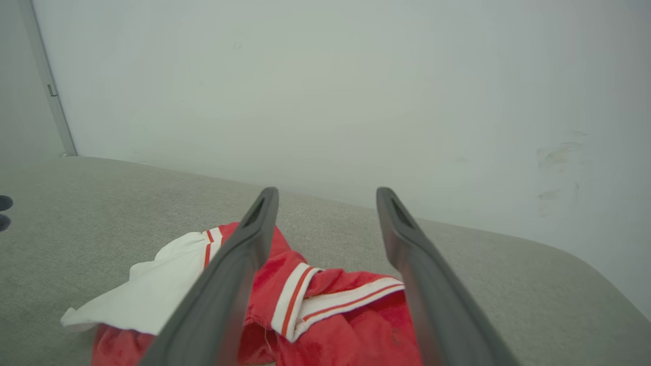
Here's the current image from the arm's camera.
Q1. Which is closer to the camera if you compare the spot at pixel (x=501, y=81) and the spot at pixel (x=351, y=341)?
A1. The spot at pixel (x=351, y=341).

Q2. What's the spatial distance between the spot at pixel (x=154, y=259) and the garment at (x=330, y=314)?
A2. Roughly 202 millimetres.

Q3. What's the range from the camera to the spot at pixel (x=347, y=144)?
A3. Roughly 596 millimetres.

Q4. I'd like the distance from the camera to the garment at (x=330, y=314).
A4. Roughly 178 millimetres.

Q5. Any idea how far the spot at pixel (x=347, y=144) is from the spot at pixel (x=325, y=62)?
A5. Roughly 189 millimetres.

